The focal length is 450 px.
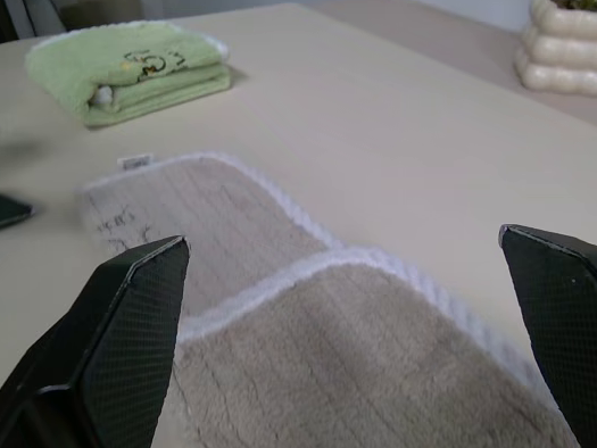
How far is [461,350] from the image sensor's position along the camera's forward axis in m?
0.202

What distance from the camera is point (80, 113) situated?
1.180ft

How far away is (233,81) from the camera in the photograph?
462 millimetres

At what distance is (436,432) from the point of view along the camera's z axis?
0.171m

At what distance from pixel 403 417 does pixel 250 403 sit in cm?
6.1

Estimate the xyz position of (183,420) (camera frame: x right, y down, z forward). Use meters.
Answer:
(-0.046, 0.080, 0.182)

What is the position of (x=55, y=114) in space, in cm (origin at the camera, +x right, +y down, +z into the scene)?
(-21.7, -9.8, 39.9)

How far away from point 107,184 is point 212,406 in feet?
0.615

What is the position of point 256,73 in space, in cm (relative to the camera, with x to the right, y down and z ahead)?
(-4.4, -16.1, 48.0)

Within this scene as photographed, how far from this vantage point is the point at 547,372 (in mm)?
82

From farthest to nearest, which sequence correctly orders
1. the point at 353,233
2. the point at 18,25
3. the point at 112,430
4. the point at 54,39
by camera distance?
the point at 18,25
the point at 54,39
the point at 353,233
the point at 112,430

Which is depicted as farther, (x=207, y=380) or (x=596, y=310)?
(x=207, y=380)

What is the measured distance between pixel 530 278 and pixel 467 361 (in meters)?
0.123

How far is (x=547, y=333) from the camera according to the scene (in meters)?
0.082

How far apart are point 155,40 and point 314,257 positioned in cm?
30.8

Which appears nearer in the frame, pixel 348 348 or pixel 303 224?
pixel 348 348

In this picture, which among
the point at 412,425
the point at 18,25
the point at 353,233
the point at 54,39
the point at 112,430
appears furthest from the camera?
the point at 18,25

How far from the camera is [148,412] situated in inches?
2.93

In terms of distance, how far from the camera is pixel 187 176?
0.308m

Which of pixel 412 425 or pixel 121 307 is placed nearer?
pixel 121 307

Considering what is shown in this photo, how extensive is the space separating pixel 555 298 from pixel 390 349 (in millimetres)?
130

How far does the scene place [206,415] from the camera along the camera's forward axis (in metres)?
0.183

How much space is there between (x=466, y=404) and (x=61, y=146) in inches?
13.33
